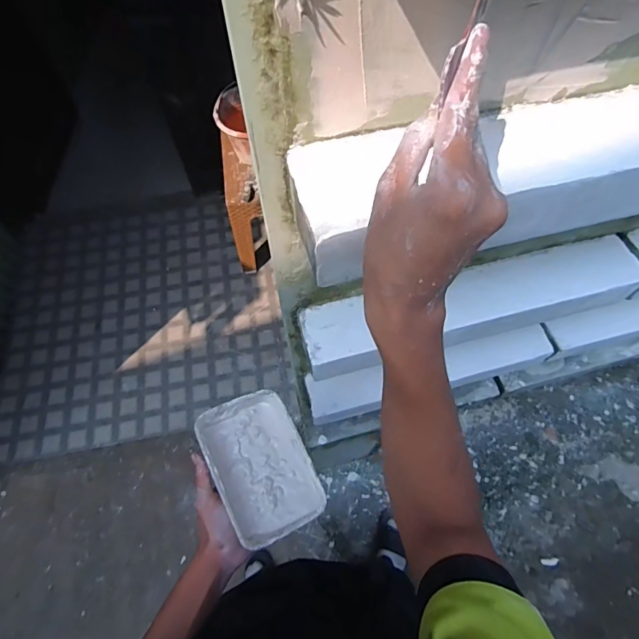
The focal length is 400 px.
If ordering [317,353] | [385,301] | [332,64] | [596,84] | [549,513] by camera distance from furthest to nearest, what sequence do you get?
[549,513], [317,353], [596,84], [332,64], [385,301]

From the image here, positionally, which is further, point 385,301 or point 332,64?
point 332,64

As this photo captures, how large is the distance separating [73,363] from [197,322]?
53.6cm

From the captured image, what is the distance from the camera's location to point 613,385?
66.22 inches

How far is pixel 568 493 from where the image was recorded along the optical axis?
4.939 ft

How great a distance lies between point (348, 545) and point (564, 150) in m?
1.41

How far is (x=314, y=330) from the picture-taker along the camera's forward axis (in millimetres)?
583

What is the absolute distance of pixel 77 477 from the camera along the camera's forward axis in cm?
151.2

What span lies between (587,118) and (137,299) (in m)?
1.91

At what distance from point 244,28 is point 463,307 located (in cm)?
46.5

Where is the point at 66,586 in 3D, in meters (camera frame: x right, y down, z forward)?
(-0.842, 0.887, 1.344)

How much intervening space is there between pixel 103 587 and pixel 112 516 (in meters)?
0.21

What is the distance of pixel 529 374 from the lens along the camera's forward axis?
1.15m

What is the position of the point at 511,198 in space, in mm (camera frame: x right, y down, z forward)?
(158, -99, 331)

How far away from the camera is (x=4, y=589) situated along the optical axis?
1317mm

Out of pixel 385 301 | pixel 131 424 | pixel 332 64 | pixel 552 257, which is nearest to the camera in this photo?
pixel 385 301

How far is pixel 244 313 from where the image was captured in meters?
1.88

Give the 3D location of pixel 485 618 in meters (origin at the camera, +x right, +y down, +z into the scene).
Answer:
(0.113, 0.204, 0.276)

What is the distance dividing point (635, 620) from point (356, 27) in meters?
1.85

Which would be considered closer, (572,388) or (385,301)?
(385,301)

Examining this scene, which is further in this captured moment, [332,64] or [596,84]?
[596,84]

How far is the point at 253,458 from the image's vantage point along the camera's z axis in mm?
520

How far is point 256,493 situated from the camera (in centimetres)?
49.7
